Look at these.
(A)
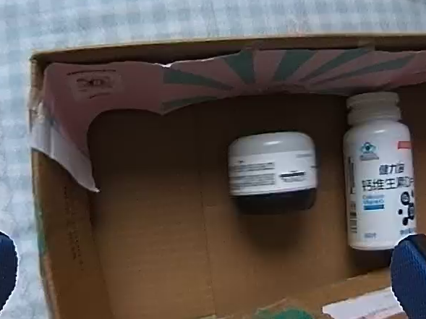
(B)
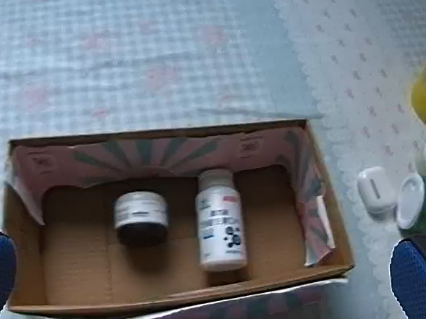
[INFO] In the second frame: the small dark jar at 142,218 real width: 56 mm.
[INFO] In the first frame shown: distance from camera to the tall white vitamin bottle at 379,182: 270 mm.
